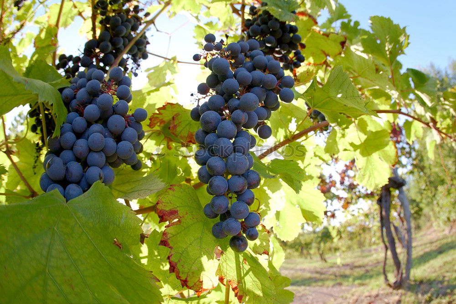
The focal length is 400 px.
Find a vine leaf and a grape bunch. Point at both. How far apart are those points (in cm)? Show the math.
Vine leaf: at (189, 238), depth ≈ 30.6 cm
Grape bunch: at (226, 134), depth ≈ 31.1 cm
Gap in the image plane ≈ 8.4 cm
Depth gap = 31.1 - 30.6 = 0.5 cm
Distance = √(gap in the image plane² + depth gap²) = √(8.4² + 0.5²) = 8.4 cm
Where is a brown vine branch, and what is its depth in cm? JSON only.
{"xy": [293, 138], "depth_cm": 43.3}
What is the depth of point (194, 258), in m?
0.30
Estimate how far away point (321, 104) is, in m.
0.40
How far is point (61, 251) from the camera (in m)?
0.26
